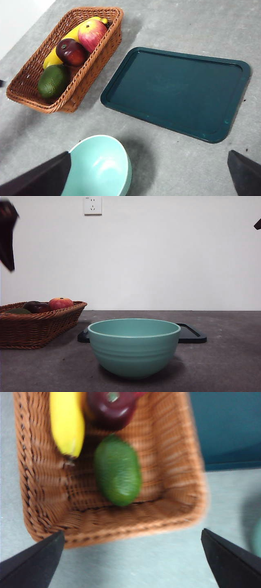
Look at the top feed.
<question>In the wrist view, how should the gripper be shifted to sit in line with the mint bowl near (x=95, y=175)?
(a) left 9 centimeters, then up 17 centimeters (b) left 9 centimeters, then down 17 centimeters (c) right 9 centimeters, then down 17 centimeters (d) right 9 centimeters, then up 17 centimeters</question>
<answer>(b) left 9 centimeters, then down 17 centimeters</answer>
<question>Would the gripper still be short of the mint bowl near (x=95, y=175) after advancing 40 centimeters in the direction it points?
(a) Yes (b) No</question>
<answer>(b) No</answer>
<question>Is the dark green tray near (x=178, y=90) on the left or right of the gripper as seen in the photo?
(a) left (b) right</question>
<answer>(b) right</answer>
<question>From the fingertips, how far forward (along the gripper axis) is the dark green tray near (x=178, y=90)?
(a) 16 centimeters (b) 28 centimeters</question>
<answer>(b) 28 centimeters</answer>
